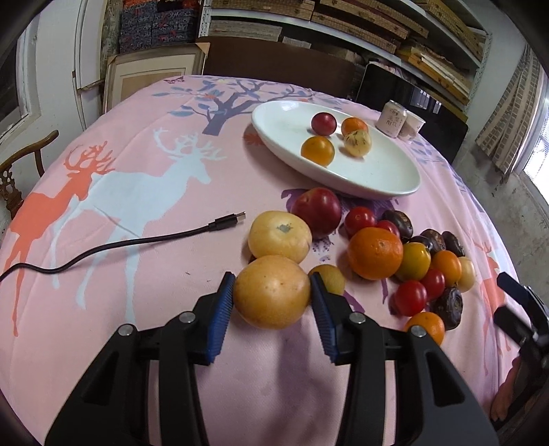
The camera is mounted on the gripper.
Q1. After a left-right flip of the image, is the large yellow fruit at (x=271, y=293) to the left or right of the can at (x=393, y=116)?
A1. Right.

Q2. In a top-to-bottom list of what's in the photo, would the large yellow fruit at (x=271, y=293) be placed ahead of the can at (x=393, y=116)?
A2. No.

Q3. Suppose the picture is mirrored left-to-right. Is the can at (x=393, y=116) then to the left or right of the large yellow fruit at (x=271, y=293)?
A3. Left.

